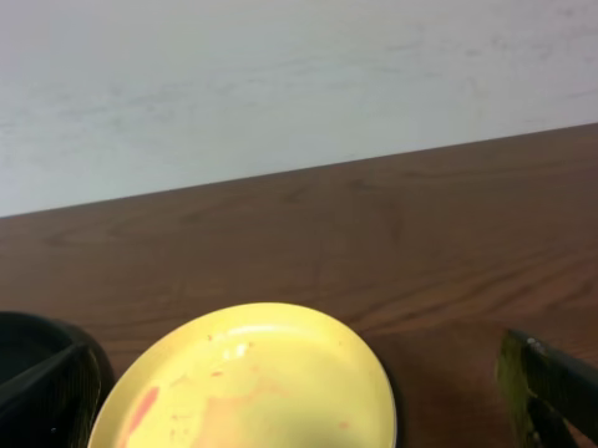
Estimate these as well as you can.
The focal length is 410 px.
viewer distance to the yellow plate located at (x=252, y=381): 30 centimeters
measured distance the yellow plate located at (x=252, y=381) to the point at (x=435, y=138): 47 centimeters
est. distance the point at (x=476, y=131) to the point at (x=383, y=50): 19 centimeters
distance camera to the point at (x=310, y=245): 46 centimeters
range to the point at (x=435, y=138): 62 centimeters
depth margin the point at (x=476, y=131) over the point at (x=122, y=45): 9 centimeters
